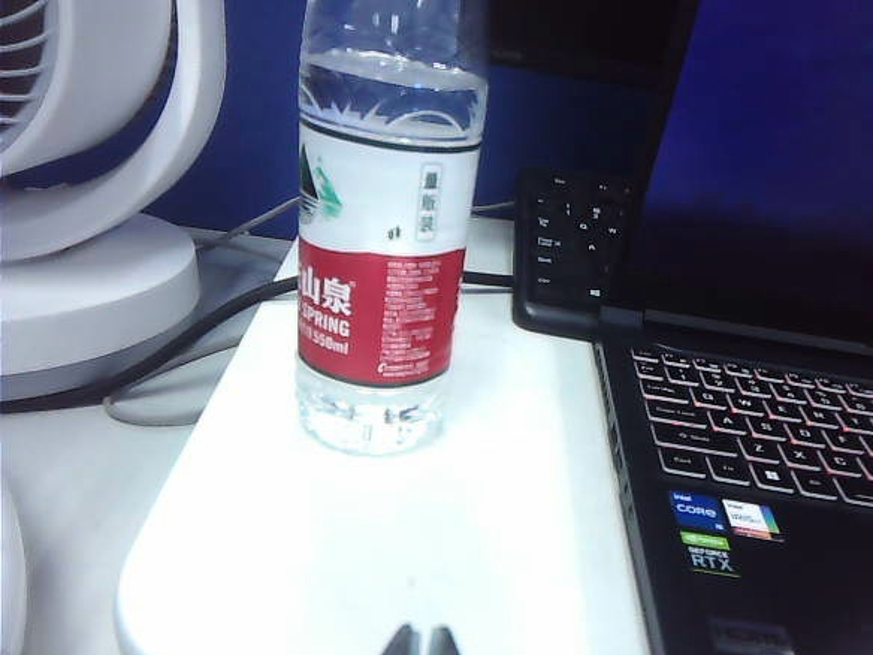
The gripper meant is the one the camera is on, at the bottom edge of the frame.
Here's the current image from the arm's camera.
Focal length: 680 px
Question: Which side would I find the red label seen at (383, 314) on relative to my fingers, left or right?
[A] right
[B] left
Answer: [B]

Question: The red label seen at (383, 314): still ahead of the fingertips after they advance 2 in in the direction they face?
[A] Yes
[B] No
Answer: [A]

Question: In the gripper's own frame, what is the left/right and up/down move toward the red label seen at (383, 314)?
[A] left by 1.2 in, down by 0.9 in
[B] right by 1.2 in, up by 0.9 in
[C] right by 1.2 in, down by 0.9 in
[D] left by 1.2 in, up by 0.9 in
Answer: [A]

